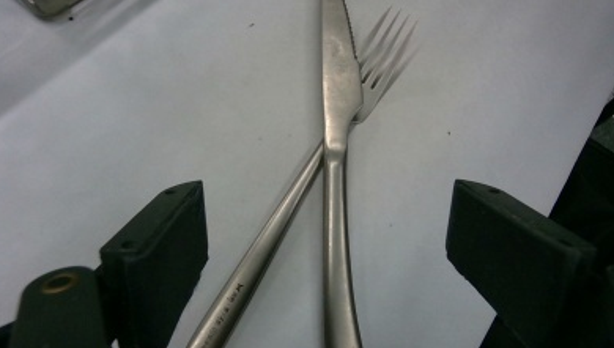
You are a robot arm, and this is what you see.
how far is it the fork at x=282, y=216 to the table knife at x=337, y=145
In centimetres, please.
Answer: 4.5 cm
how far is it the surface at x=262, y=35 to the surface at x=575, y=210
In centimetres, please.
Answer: 23.6 cm
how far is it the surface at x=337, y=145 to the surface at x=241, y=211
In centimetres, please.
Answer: 5.8 cm
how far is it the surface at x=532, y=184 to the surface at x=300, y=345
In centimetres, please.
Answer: 15.1 cm
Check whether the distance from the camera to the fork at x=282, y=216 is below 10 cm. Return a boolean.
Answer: false
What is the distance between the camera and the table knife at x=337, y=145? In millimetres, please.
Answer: 173 mm
